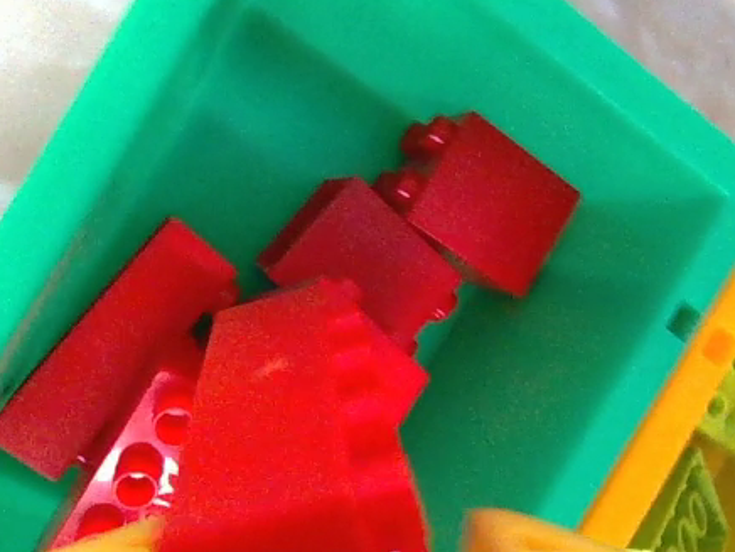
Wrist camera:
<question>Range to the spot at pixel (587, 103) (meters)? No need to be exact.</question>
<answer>about 0.13 m</answer>
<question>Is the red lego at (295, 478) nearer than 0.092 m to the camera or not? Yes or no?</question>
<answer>yes</answer>
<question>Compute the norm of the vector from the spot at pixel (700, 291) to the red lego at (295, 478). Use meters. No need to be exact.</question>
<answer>about 0.10 m</answer>
